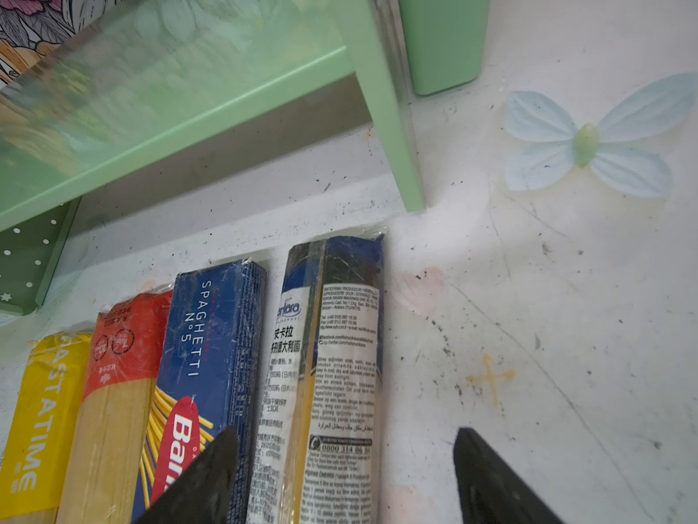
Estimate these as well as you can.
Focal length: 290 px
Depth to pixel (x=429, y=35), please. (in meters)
0.204 m
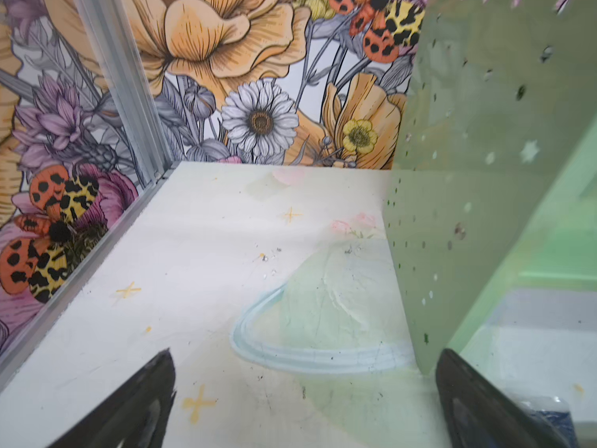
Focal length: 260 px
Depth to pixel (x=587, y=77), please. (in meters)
0.082 m
